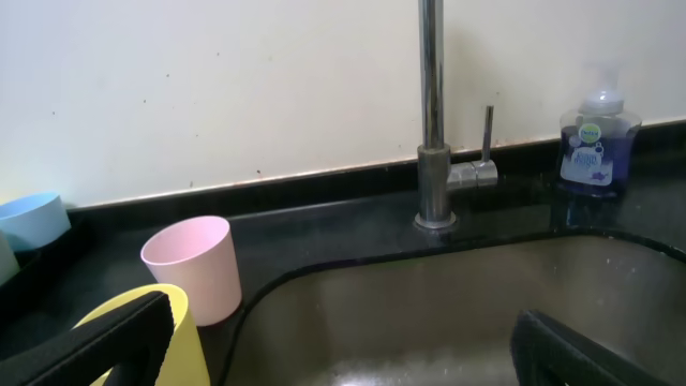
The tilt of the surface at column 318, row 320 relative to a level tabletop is 78°.
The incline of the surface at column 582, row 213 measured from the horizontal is 0°.
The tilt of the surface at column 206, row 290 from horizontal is 84°.
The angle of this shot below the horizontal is 27°.
